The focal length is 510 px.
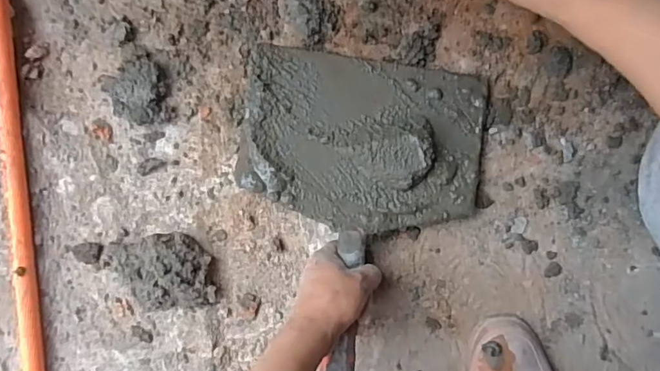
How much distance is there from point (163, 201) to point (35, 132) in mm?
153

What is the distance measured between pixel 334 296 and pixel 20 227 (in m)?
0.355

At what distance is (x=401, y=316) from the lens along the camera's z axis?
1.850 ft

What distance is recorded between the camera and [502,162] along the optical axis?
21.70 inches

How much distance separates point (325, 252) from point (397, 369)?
0.554ft

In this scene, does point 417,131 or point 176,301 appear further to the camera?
point 176,301

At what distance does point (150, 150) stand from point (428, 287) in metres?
0.345

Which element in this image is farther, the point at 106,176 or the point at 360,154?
the point at 106,176

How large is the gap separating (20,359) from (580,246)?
631 millimetres

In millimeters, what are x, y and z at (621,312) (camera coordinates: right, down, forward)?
(326, 142, 557)

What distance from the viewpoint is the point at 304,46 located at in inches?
21.10

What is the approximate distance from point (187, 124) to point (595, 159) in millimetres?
452

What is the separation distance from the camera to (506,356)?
0.515 metres

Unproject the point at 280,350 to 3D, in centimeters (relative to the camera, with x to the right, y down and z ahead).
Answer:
(-3.9, 13.3, 41.5)

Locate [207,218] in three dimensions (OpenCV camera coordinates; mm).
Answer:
(-138, 38, 589)

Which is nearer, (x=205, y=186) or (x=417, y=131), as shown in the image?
(x=417, y=131)

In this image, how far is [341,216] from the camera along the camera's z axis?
523 mm

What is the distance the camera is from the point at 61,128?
0.580m

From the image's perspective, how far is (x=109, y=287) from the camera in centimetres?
59.0

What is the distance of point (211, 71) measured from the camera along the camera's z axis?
0.579m

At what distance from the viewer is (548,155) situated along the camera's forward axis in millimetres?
550
